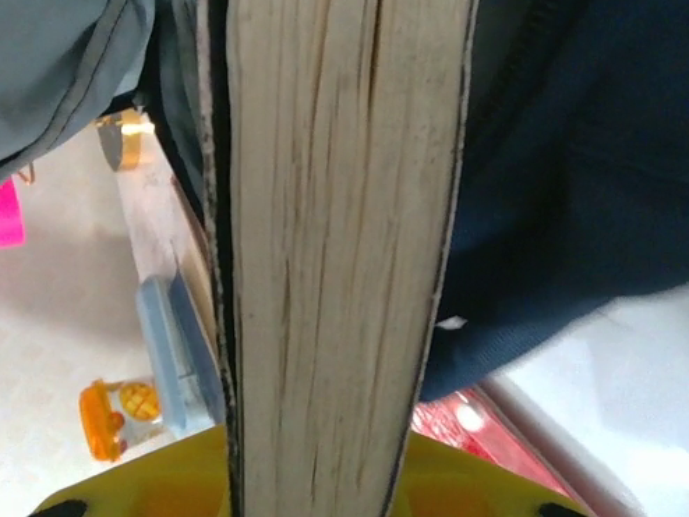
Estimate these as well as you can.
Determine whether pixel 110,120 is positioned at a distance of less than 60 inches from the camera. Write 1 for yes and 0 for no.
1
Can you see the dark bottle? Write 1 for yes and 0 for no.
0
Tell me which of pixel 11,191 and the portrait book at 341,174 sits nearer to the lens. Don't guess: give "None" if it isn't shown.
the portrait book at 341,174
